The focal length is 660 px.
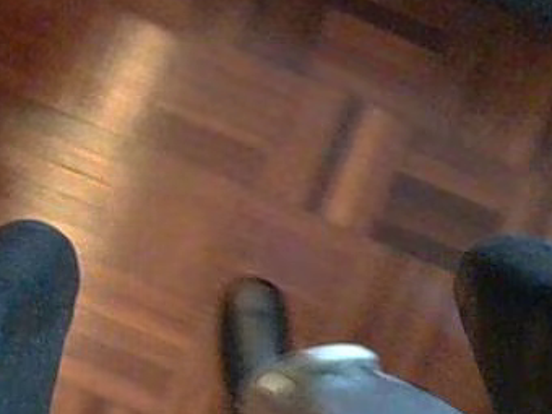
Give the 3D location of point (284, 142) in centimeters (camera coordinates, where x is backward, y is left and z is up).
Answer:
(-66.6, -0.7, 6.4)

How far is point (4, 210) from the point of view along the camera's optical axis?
0.635 metres

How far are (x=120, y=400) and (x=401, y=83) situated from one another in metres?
0.426

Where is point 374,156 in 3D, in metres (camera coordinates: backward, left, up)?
(-0.676, -0.097, 0.050)

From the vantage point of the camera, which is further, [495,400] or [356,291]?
[356,291]

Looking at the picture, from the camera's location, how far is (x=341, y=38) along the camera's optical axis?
667mm

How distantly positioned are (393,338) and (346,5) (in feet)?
1.108

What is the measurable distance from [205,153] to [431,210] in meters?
0.236

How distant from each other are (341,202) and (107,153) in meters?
0.239

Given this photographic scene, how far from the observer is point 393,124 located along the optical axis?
2.220 ft

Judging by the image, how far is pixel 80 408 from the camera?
64.4 cm

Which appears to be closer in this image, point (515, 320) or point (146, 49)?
point (515, 320)

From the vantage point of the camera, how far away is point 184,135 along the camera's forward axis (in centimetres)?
65.4

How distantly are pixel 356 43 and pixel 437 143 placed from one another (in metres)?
0.130

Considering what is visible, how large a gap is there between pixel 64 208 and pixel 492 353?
59.7cm

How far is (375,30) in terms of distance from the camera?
67.0cm

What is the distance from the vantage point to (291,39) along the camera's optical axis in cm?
66.1

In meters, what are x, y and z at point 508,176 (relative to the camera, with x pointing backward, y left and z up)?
(-0.689, -0.235, 0.030)

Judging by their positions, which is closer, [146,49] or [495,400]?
[495,400]

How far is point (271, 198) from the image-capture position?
666mm

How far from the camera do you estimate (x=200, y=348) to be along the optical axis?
0.656 meters
